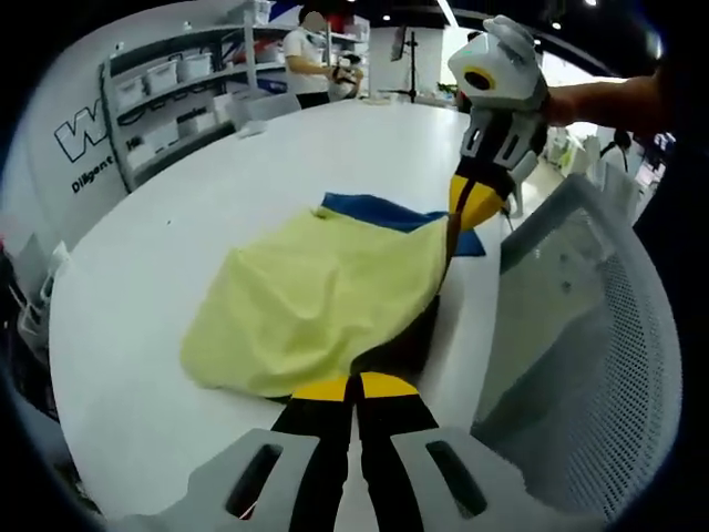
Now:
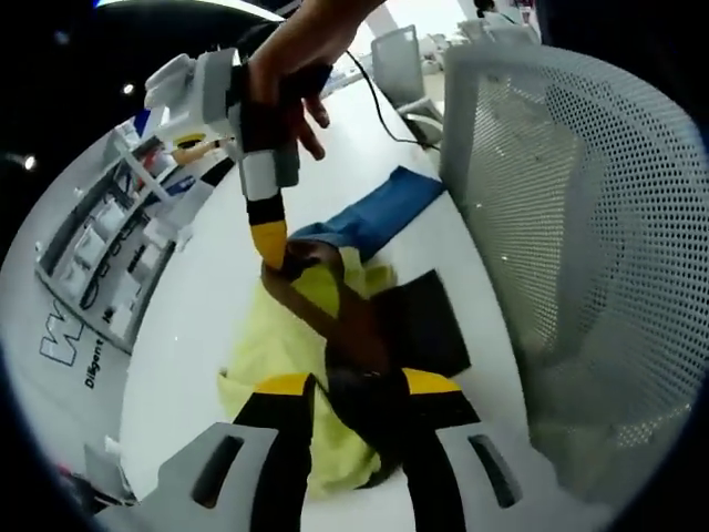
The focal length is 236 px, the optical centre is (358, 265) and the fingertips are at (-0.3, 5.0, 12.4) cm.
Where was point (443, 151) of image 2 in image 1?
[518, 230]
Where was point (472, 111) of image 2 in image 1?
[557, 221]
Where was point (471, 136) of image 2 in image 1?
[544, 235]
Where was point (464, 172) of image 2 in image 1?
[523, 253]
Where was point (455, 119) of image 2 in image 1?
[543, 216]
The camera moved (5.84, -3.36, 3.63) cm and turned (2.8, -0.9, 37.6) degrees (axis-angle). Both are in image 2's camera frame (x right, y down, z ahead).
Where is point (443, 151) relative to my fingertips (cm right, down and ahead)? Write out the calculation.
Same point in image 1: (518, 230)
Lens distortion: too large to triangulate
Estimated depth ≈ 25.4 cm
Right of the camera ≈ 10.5 cm
Down from the camera ≈ -14.2 cm
From the fingertips = (right, down, depth) − fingertips = (10.5, -14.2, 25.4) − (-0.3, 5.0, 12.4) = (10.8, -19.2, 13.0) cm
Between the fingers? no
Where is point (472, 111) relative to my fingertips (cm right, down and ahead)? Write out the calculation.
Same point in image 1: (557, 221)
Lens distortion: too large to triangulate
Estimated depth ≈ 18.7 cm
Right of the camera ≈ 11.9 cm
Down from the camera ≈ -16.2 cm
From the fingertips = (right, down, depth) − fingertips = (11.9, -16.2, 18.7) − (-0.3, 5.0, 12.4) = (12.2, -21.2, 6.3) cm
Between the fingers? no
